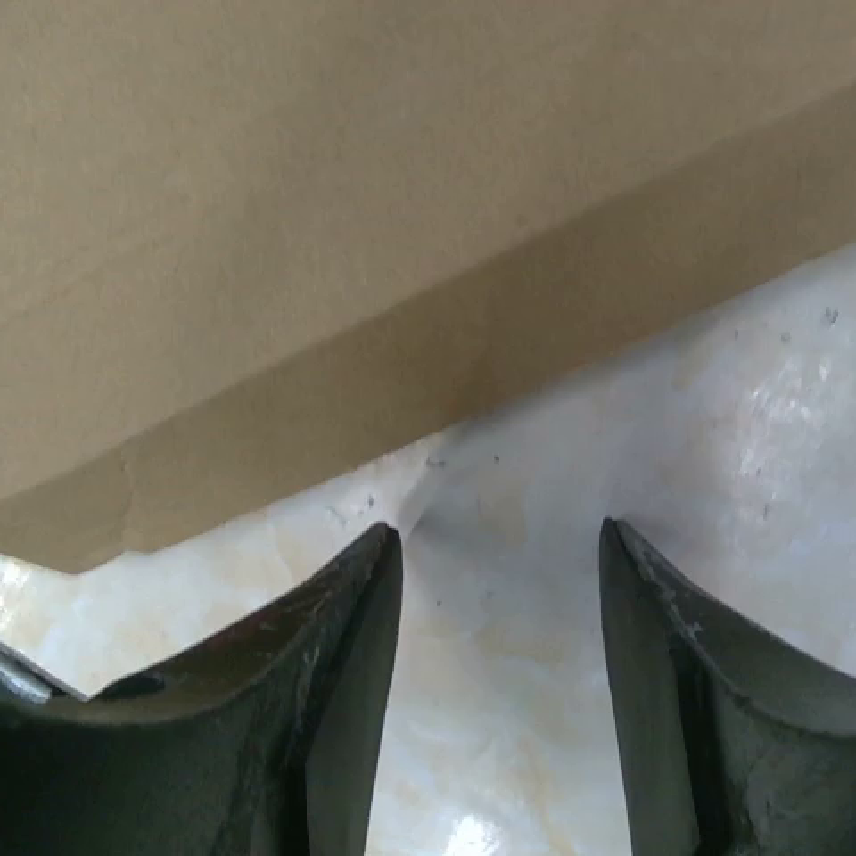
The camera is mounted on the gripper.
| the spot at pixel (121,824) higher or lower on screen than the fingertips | Lower |
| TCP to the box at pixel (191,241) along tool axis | 15 millimetres |
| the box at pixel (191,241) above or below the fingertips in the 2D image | Above |
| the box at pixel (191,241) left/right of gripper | Left |
